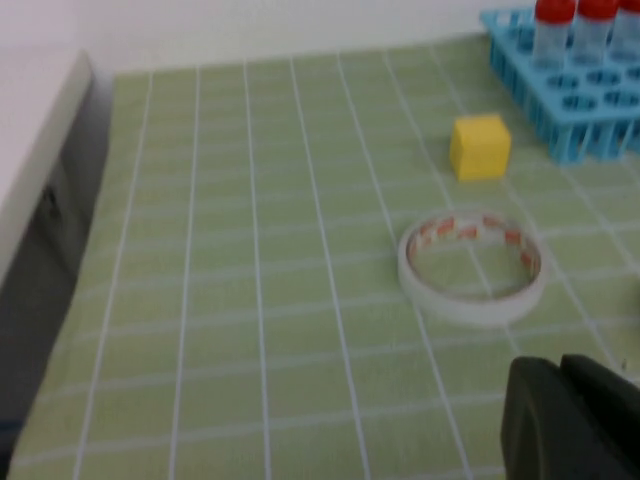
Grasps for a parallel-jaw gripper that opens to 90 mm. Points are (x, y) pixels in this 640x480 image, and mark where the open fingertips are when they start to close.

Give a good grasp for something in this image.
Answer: [[383, 258], [428, 264]]

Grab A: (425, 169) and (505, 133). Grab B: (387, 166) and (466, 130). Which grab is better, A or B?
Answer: A

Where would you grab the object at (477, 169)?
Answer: [[440, 162], [514, 155]]

